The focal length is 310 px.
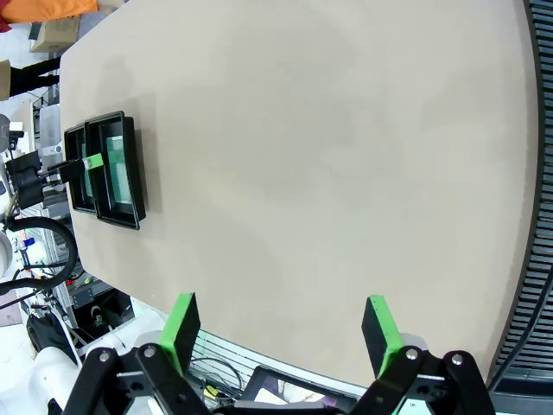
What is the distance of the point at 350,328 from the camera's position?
352 millimetres

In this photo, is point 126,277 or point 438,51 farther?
point 126,277

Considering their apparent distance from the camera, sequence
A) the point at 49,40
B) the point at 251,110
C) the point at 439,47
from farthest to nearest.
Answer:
the point at 49,40, the point at 251,110, the point at 439,47

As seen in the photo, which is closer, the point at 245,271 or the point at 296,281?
the point at 296,281

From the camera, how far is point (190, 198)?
43.9 centimetres

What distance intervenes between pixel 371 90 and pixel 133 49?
16.02 inches

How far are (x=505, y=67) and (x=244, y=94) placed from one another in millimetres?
286

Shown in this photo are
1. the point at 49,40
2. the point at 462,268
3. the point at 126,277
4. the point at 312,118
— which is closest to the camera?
the point at 462,268

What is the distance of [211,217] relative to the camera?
425mm

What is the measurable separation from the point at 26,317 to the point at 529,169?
10.356 ft

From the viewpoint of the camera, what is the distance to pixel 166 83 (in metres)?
0.412

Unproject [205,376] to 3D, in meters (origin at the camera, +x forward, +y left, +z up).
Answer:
(0.801, 0.205, -0.465)

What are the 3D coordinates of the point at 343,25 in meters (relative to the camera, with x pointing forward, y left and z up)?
(0.268, -0.069, 0.194)

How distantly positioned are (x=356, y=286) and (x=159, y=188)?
1.091 ft

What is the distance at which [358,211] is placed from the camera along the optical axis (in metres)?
0.313

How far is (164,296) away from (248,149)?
0.341 m

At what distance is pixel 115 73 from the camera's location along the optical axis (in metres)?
0.475

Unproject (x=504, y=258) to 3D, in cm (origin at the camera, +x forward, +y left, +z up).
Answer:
(24.2, -22.2, -4.1)

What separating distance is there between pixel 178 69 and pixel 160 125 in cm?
9.2

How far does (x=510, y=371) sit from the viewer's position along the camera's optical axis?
0.757 ft

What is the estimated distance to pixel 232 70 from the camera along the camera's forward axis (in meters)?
0.350

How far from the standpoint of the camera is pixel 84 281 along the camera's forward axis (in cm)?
168.6

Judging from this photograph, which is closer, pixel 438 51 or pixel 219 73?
pixel 438 51
